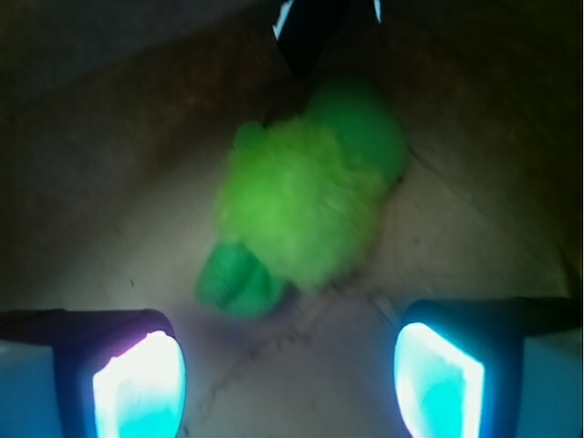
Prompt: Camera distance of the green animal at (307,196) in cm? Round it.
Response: 7 centimeters

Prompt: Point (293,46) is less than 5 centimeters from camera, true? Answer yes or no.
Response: no

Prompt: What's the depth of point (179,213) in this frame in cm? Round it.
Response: 11 centimeters

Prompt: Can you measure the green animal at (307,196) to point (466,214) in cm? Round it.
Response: 7 centimeters

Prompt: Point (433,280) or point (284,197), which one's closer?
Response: point (284,197)

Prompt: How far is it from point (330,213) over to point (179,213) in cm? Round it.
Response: 7 centimeters

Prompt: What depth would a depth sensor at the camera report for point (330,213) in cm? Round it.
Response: 7 centimeters

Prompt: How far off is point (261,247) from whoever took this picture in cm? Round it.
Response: 7 centimeters

